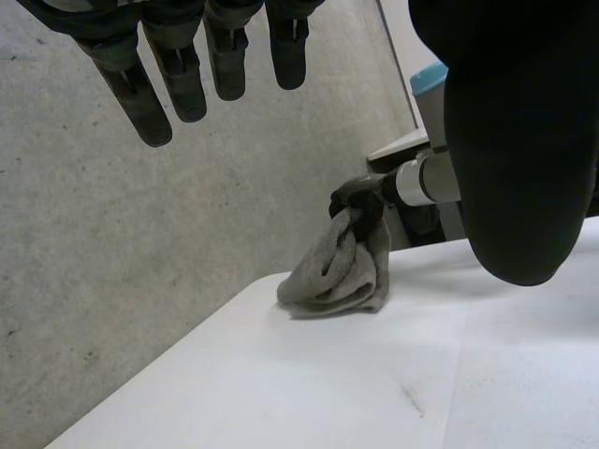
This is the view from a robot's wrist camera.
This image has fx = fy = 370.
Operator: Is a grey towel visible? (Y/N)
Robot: Y
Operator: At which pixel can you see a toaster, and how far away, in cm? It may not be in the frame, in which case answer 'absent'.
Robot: absent
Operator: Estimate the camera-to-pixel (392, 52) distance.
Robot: approximately 238.8 cm
